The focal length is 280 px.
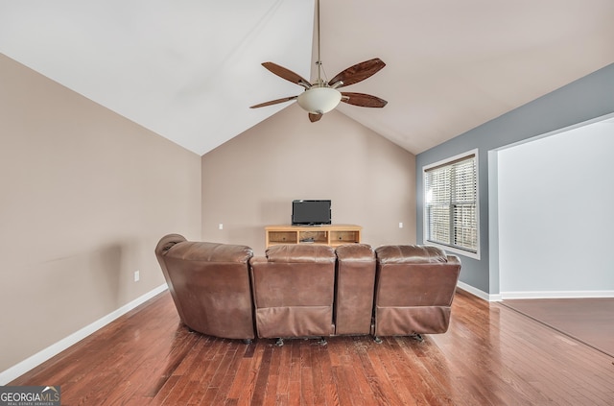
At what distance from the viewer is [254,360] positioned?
7.27 feet

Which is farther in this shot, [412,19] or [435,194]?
[435,194]

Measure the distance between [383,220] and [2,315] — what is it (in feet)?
17.9

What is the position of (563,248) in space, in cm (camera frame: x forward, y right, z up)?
(378, 349, -61)

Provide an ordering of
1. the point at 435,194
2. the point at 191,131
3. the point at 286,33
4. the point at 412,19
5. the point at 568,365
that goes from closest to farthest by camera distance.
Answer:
the point at 568,365
the point at 412,19
the point at 286,33
the point at 191,131
the point at 435,194

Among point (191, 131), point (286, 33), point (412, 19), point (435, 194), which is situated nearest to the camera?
point (412, 19)

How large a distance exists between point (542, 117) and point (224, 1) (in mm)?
3397

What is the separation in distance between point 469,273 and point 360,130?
3388 mm

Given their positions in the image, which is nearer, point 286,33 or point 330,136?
point 286,33

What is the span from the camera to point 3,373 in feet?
6.22

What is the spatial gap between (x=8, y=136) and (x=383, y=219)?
5.47 meters

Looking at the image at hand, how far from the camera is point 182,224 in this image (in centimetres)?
482

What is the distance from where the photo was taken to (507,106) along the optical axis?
3340 millimetres

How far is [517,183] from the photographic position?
3730mm

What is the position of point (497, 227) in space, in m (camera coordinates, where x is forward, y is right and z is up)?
(3.69, 2.53, -0.33)

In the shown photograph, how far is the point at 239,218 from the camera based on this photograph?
575cm

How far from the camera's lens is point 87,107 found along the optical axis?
2693 millimetres

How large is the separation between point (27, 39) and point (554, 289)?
238 inches

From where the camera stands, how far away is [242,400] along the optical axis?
1750mm

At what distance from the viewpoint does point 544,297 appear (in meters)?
3.74

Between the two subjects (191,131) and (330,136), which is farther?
(330,136)

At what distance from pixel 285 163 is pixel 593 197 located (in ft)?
15.9

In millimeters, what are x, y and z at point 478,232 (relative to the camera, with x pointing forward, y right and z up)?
(3904, 2404, -418)
